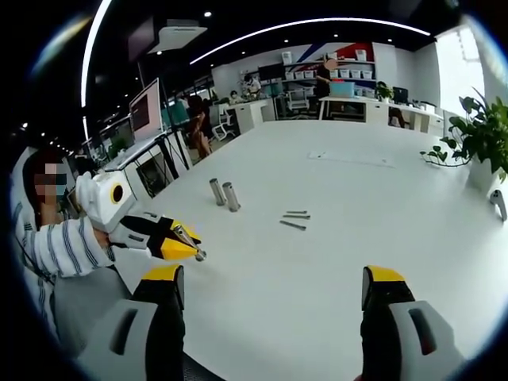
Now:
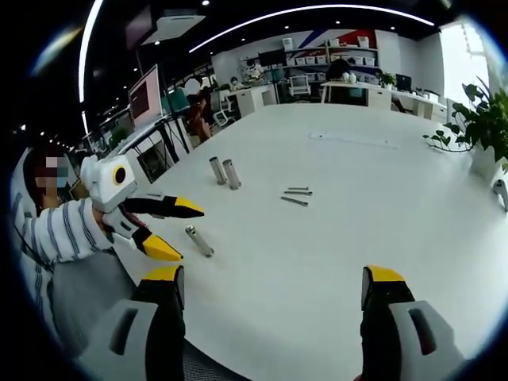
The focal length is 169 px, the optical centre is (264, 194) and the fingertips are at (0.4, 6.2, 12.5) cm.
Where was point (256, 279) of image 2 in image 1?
[255, 299]
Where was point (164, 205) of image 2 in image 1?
[160, 228]
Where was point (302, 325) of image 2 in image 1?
[299, 340]
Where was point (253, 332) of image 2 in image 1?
[252, 346]
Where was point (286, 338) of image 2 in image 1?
[284, 351]
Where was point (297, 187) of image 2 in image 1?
[296, 210]
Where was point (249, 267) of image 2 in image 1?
[248, 289]
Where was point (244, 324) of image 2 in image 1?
[243, 339]
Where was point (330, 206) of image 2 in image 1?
[328, 230]
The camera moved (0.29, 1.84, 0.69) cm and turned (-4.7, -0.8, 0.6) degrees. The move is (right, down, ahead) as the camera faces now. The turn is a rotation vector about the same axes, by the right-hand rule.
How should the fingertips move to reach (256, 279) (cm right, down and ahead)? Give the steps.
In image 1: (255, 299)
Lens distortion: too large to triangulate
Depth ≈ 19.9 cm
Right of the camera ≈ -1.0 cm
Down from the camera ≈ 11.0 cm
Offset = (right, down, depth) - fingertips = (-1.0, 11.0, 19.9) - (0.4, 6.2, 12.5) = (-1.4, 4.8, 7.4) cm
Between the fingers? no
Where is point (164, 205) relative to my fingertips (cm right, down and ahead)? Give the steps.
In image 1: (160, 228)
Lens distortion: too large to triangulate
Depth ≈ 20.0 cm
Right of the camera ≈ -13.5 cm
Down from the camera ≈ 1.6 cm
Offset = (right, down, depth) - fingertips = (-13.5, 1.6, 20.0) - (0.4, 6.2, 12.5) = (-13.9, -4.6, 7.5) cm
Between the fingers? no
